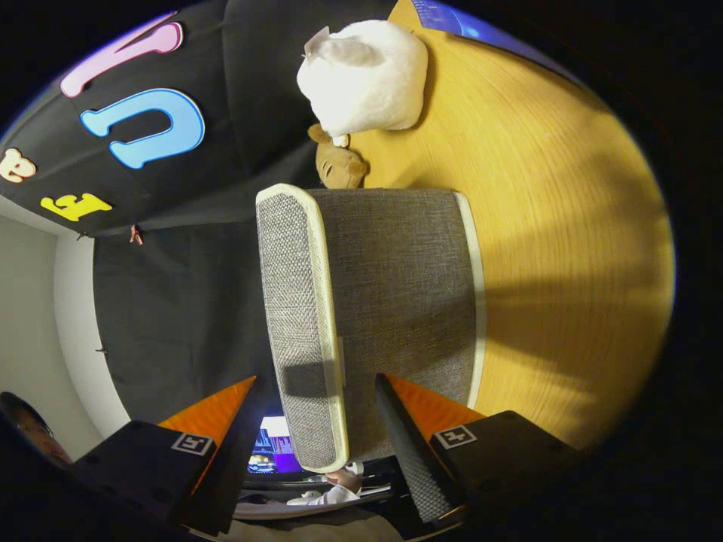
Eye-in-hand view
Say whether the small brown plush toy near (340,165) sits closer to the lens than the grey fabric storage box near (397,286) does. no
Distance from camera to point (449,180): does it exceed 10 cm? yes
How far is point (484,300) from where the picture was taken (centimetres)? about 20.1 cm
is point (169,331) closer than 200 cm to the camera yes
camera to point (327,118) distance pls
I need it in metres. about 0.219 m
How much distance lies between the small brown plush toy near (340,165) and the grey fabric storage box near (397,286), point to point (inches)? about 12.8 in
